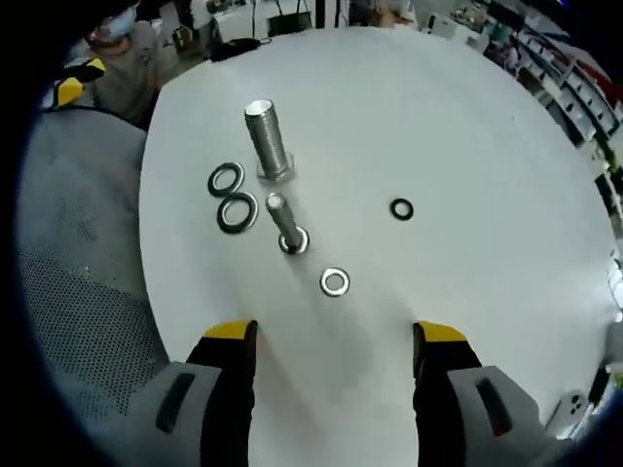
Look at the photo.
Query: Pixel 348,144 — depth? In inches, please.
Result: 6.9 inches
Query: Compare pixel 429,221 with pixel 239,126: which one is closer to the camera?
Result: Pixel 429,221
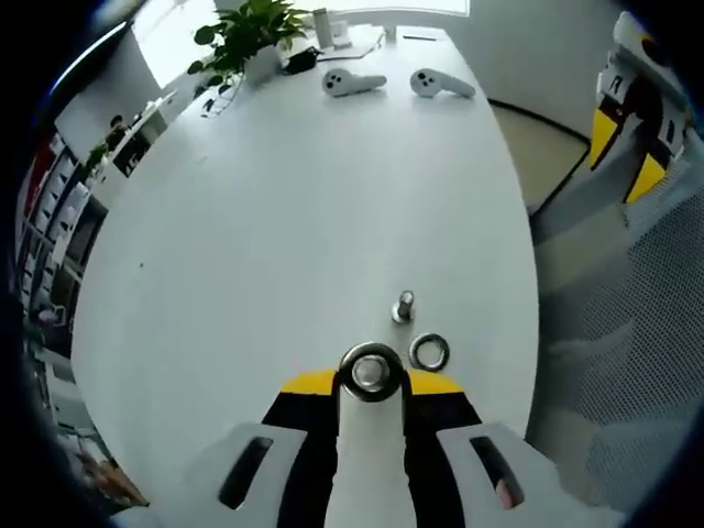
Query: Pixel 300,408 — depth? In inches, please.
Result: 2.8 inches
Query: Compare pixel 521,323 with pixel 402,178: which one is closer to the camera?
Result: Pixel 521,323
